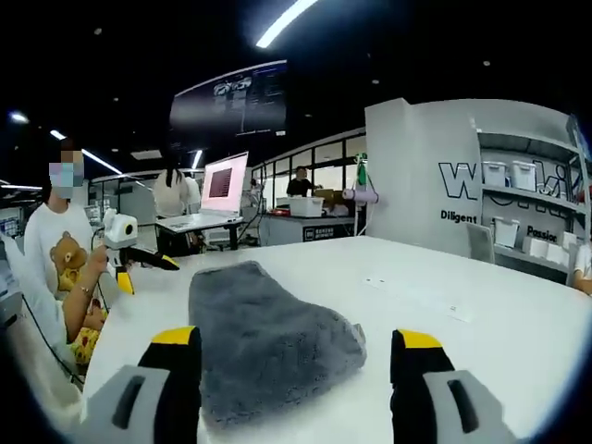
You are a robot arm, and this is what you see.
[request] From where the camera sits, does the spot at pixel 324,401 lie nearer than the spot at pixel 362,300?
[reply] Yes
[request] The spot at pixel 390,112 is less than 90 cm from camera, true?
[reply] No
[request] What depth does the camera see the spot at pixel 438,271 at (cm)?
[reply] ~51.5 cm
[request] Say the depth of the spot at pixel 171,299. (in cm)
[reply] ~33.4 cm
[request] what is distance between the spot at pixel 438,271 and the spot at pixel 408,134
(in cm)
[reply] ~241.6 cm
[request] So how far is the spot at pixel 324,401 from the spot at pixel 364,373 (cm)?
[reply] ~6.6 cm
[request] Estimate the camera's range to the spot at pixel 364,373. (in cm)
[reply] ~18.4 cm
